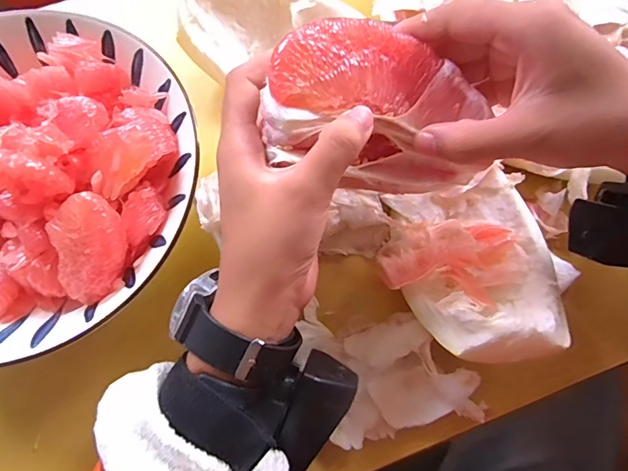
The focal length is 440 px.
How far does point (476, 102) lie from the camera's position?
212 millimetres

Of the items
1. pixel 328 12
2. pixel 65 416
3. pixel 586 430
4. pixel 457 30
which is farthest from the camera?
pixel 586 430

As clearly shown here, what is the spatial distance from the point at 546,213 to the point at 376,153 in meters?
0.138

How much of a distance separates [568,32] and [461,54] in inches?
2.14

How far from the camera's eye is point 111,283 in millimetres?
228

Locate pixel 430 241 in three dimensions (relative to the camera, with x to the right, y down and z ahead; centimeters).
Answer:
(7.1, 0.4, 26.4)

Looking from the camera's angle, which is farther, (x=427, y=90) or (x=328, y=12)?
(x=328, y=12)

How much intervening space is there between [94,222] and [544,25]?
22.3cm

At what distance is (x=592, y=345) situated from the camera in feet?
0.883

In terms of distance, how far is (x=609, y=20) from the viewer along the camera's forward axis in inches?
12.33

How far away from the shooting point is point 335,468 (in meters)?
0.254

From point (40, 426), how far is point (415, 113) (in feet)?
0.915

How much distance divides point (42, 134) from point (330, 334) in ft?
0.622

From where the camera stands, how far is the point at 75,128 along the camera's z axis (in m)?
0.240

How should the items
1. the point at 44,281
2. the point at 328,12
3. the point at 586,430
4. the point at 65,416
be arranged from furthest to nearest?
1. the point at 586,430
2. the point at 328,12
3. the point at 65,416
4. the point at 44,281

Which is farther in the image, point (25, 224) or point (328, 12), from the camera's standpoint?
point (328, 12)

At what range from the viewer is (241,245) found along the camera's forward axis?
189mm

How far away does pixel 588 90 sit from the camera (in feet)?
0.587

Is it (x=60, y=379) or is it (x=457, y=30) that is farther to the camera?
(x=60, y=379)

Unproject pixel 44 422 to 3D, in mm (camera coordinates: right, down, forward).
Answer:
(-161, 112, 264)

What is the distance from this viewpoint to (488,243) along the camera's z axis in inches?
9.83

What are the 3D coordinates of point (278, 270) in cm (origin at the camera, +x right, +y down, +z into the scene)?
(-1.5, 1.5, 18.8)
